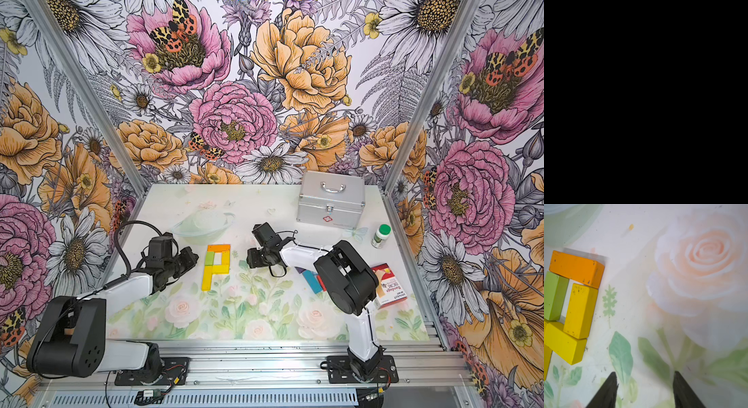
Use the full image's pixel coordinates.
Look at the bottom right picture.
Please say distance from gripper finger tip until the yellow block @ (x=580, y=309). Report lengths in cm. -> 10.0 centimeters.
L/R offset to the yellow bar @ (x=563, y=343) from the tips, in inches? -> Left 4.1 inches.
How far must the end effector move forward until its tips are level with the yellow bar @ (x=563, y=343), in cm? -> 4.9 centimeters.
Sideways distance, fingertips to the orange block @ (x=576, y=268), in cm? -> Left 8.5 centimeters.
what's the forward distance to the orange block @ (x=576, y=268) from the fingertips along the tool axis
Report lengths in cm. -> 8.5 centimeters.
